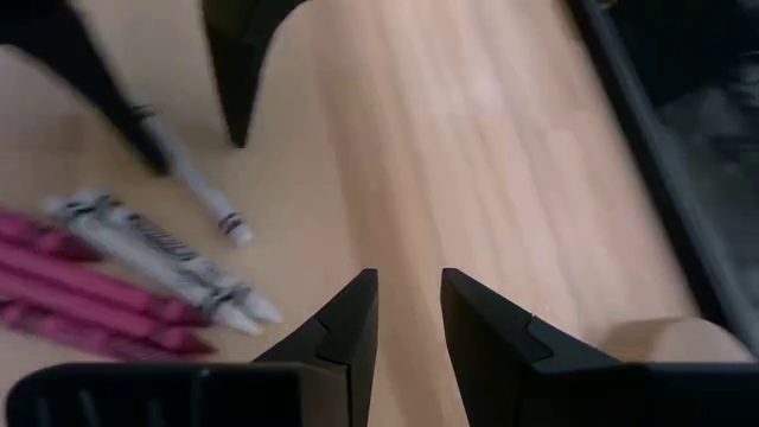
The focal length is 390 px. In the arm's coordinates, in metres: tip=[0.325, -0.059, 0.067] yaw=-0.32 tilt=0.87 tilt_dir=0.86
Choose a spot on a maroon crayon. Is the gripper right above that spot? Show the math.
Maroon crayon: at (27, 233)
Spot straight below the gripper: (330, 319)
Error right in the image ≈ -0.114 m
Error up in the image ≈ 0.019 m
Image right, in the arm's axes = (cos(yaw), sin(yaw)) = (cos(-0.32), sin(-0.32)) = (0.949, -0.315)
Image up, in the arm's axes = (-sin(yaw), cos(yaw)) = (0.315, 0.949)
Move = error right × image right + error up × image up = -0.114 × (0.949, -0.315) + 0.019 × (0.315, 0.949) = (-0.102, 0.054) m
New position = tip + move = (0.325, -0.059) + (-0.102, 0.054) = (0.223, -0.005) m
Length of the move = √((-0.102)² + 0.054²) = 0.115 m
Lined up (within 0.02 m)? 0.115 ≥ 0.02, so no
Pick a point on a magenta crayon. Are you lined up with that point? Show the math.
Magenta crayon: at (85, 282)
Spot straight below the gripper: (330, 319)
Error right in the image ≈ -0.093 m
Error up in the image ≈ 0.004 m
Image right, in the arm's axes = (cos(yaw), sin(yaw)) = (cos(-0.32), sin(-0.32)) = (0.949, -0.315)
Image up, in the arm's axes = (-sin(yaw), cos(yaw)) = (0.315, 0.949)
Move = error right × image right + error up × image up = -0.093 × (0.949, -0.315) + 0.004 × (0.315, 0.949) = (-0.087, 0.033) m
New position = tip + move = (0.325, -0.059) + (-0.087, 0.033) = (0.238, -0.026) m
Length of the move = √((-0.087)² + 0.033²) = 0.093 m
Lined up (within 0.02 m)? 0.093 ≥ 0.02, so no
